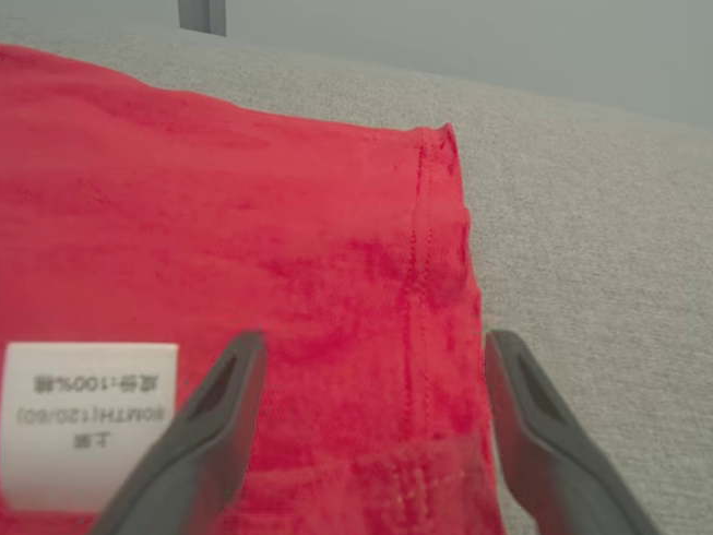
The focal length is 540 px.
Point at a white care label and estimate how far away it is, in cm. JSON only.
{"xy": [88, 391], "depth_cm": 8.3}
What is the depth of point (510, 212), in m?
0.204
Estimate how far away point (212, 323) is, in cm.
13.1
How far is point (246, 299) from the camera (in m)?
0.140
